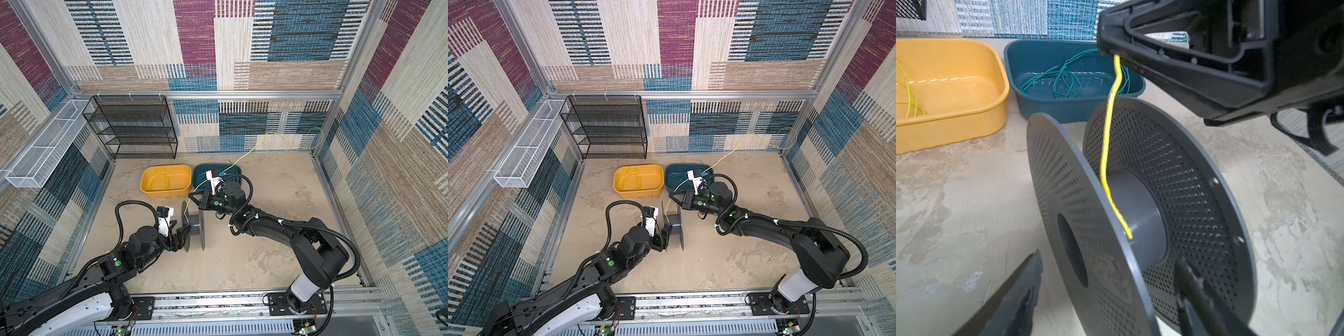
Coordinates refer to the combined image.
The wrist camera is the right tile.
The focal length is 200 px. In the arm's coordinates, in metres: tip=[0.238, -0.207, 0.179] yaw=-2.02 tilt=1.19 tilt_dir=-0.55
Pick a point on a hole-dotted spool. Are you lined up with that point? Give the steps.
Hole-dotted spool: pixel (1188, 197)
Going straight down, the gripper lands at: (1068, 306)
Offset right in the picture ≈ 0.047 m
Offset up in the picture ≈ 0.034 m
Picture right, in the arm's axes = (cos(yaw), sin(yaw)) = (cos(-2.02), sin(-2.02)) = (-0.434, -0.901)
Picture up, in the arm's axes = (-sin(yaw), cos(yaw)) = (0.901, -0.434)
Move = offset right × picture right + offset up × picture up = 0.047 × (-0.434, -0.901) + 0.034 × (0.901, -0.434) = (0.010, -0.057) m
Goal = tip + move = (0.238, -0.207) + (0.010, -0.057) = (0.248, -0.264) m
Distance to move = √(0.010² + (-0.057)²) = 0.058 m
Lined up (within 0.02 m)? 0.058 ≥ 0.02, so no
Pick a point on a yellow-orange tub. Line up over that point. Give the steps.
Yellow-orange tub: pixel (926, 119)
Going straight down, the gripper lands at: (1068, 306)
Offset right in the picture ≈ -0.189 m
Offset up in the picture ≈ 0.157 m
Picture right, in the arm's axes = (cos(yaw), sin(yaw)) = (cos(-2.02), sin(-2.02)) = (-0.434, -0.901)
Picture up, in the arm's axes = (-sin(yaw), cos(yaw)) = (0.901, -0.434)
Move = offset right × picture right + offset up × picture up = -0.189 × (-0.434, -0.901) + 0.157 × (0.901, -0.434) = (0.223, 0.102) m
Goal = tip + move = (0.238, -0.207) + (0.223, 0.102) = (0.461, -0.105) m
Distance to move = √(0.223² + 0.102²) = 0.245 m
Already lined up (within 0.02 m)? 0.245 ≥ 0.02, so no
